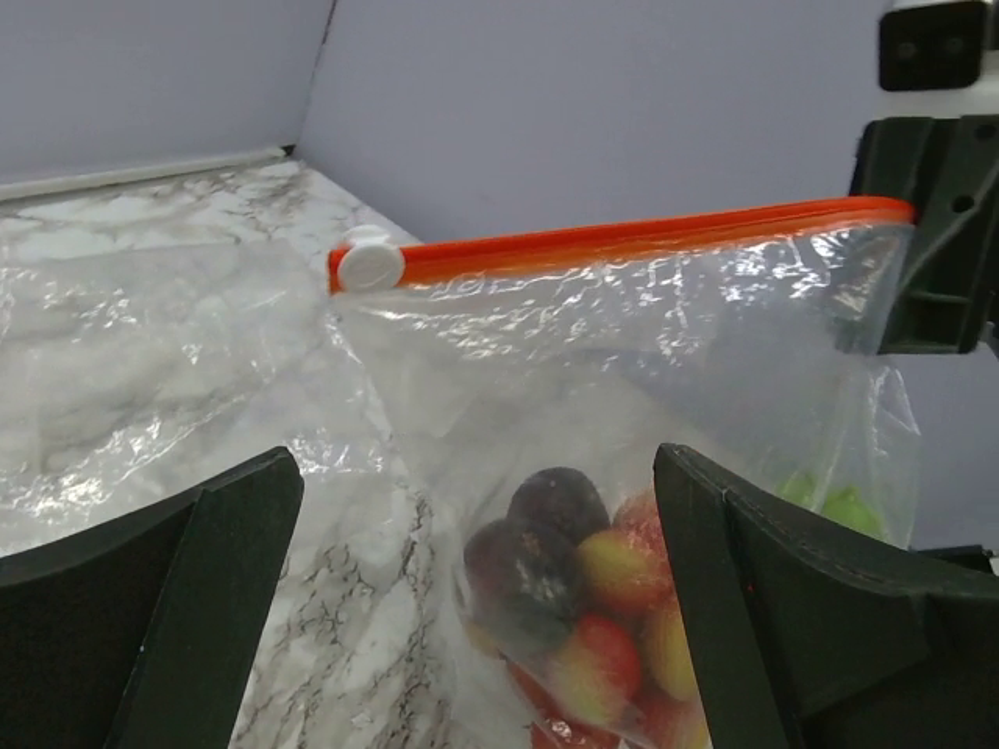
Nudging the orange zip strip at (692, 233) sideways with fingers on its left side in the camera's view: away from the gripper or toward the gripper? Away from the gripper.
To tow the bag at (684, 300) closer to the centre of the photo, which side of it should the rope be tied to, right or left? Left.
